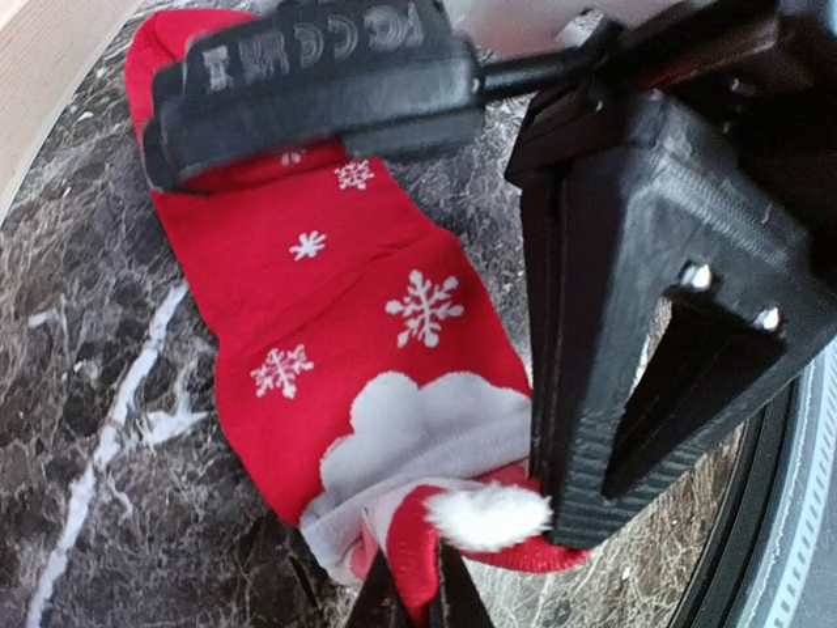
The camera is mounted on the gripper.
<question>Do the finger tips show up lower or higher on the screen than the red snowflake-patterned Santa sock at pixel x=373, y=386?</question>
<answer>Lower</answer>
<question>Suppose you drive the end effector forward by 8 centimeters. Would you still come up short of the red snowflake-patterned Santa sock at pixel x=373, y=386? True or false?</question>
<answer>False</answer>
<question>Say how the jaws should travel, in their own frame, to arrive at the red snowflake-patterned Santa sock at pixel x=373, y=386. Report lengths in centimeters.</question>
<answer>1.1 left, 2.0 up, 3.7 forward</answer>
